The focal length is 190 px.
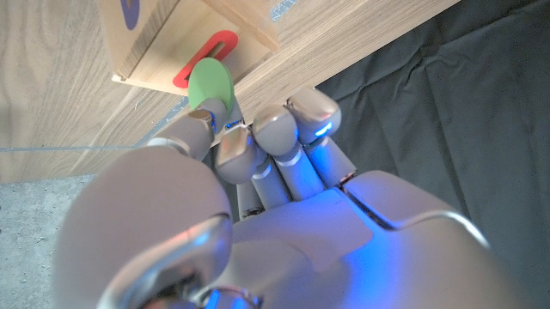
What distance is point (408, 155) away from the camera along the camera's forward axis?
0.424m

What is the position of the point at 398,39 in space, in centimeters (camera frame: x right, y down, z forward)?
(27.1, -23.3, 40.5)

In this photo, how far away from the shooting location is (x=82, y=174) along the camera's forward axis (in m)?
0.534

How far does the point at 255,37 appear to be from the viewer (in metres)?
0.136

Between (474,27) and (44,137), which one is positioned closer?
(44,137)

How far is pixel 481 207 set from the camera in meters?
0.375

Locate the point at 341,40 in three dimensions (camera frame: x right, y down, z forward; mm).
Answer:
(122, -188, 329)

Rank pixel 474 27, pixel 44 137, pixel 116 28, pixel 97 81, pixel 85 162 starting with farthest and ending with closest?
pixel 85 162, pixel 474 27, pixel 44 137, pixel 97 81, pixel 116 28

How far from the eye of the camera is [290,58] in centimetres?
33.1

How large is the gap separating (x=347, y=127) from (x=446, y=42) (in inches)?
8.97

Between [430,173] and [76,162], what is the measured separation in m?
0.789

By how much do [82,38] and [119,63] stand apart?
0.116 m

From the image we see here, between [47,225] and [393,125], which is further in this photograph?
[47,225]

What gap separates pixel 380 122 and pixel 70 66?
528 mm

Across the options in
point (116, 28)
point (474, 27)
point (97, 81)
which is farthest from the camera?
point (474, 27)

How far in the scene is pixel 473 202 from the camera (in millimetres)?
380

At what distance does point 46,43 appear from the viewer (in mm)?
179

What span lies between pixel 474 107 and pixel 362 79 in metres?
0.210

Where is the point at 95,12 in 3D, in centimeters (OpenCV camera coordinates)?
(-15.3, -11.9, 16.8)

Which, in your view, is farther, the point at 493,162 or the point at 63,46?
the point at 493,162

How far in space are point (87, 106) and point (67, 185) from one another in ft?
1.338

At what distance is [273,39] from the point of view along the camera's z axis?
0.149 m

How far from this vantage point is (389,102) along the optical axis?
16.89 inches
